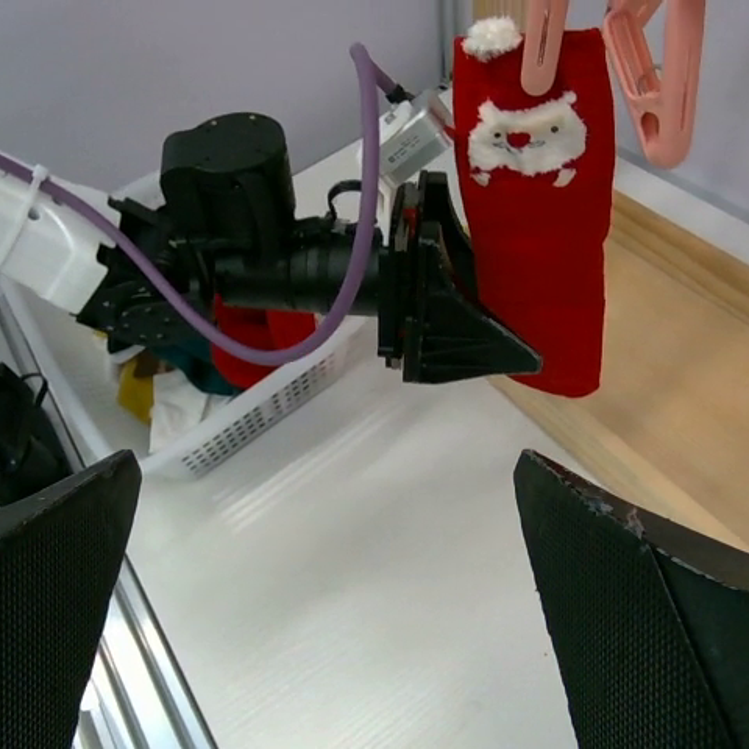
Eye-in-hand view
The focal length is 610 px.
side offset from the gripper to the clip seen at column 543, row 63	right 0.089 meters
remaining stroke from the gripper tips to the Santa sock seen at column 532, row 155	0.177 meters
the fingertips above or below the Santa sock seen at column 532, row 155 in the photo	below
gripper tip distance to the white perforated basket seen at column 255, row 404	0.344 meters
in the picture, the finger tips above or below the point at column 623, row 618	above
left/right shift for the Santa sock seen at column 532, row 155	right 0.092 meters
